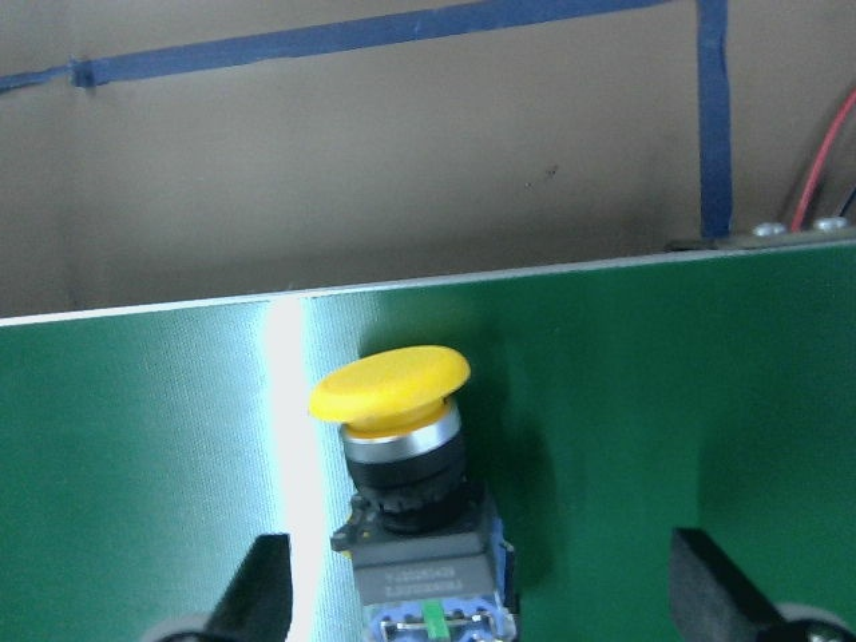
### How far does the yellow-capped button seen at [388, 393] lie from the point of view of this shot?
It's 14.0 centimeters away.

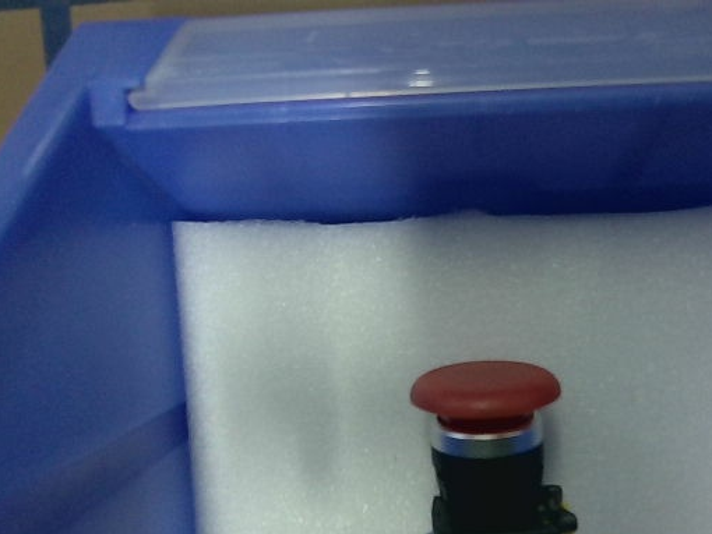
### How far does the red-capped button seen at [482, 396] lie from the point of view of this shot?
It's 17.0 centimeters away.

